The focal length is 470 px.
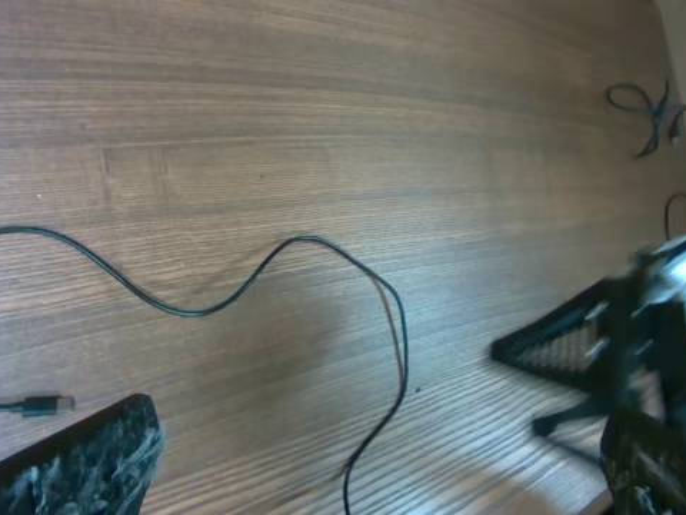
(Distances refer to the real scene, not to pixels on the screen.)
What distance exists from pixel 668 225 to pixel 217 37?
0.716 metres

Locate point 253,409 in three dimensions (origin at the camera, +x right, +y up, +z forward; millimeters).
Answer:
(-64, -110, 341)

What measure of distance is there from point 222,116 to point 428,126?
20.7 centimetres

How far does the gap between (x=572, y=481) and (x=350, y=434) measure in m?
0.304

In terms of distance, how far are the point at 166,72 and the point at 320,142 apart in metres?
0.127

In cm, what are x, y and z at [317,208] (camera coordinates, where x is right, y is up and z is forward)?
(-2.0, 4.1, 39.1)

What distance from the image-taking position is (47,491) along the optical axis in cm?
6.9

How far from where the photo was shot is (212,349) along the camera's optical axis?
33.4cm

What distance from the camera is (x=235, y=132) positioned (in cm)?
36.6

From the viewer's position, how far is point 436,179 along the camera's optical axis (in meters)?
0.462

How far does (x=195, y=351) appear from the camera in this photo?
1.075 feet

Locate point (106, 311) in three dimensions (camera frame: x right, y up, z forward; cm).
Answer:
(-14.8, -3.4, 30.6)

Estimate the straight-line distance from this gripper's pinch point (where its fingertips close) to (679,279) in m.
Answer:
0.245

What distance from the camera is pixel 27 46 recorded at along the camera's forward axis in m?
0.307

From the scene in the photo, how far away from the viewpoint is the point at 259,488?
1.098ft

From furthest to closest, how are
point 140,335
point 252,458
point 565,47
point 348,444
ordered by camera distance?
1. point 565,47
2. point 348,444
3. point 252,458
4. point 140,335

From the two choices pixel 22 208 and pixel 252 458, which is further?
pixel 252 458

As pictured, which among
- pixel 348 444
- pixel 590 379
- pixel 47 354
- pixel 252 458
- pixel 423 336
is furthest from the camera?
pixel 423 336

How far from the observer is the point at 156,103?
0.340m

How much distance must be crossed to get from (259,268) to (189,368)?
8.6 cm

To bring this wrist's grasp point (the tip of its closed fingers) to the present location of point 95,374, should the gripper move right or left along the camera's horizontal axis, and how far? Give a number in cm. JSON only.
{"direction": "left", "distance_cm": 16.0}

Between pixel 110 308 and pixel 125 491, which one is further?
pixel 110 308

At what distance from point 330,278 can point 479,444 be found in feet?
0.737

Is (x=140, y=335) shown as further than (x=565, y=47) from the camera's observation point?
No

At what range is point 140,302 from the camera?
31.6 centimetres

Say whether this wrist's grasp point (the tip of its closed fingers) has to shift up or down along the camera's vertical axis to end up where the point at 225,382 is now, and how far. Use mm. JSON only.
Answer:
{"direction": "down", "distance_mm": 54}

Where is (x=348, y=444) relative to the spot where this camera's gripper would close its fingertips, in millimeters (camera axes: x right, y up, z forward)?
(-4, -116, 278)
